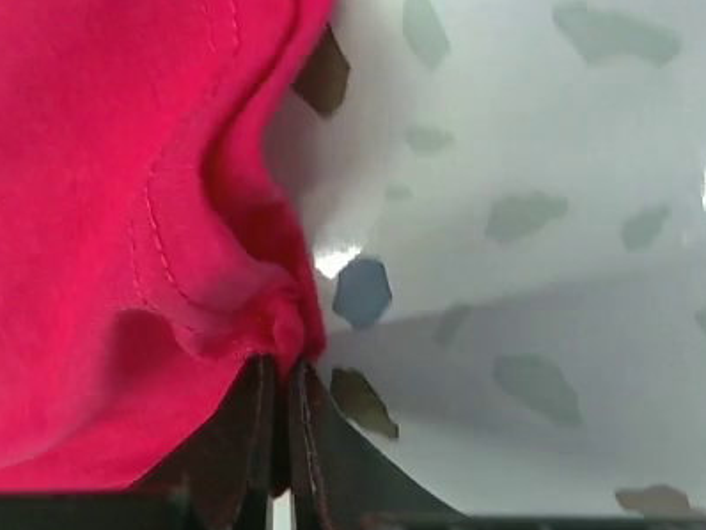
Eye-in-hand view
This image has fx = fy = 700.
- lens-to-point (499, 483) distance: 14.4 cm.
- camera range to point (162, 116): 13.7 cm.
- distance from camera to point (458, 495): 14.9 cm.
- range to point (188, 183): 13.5 cm.
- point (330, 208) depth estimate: 13.5 cm.
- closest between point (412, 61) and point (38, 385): Point (412, 61).
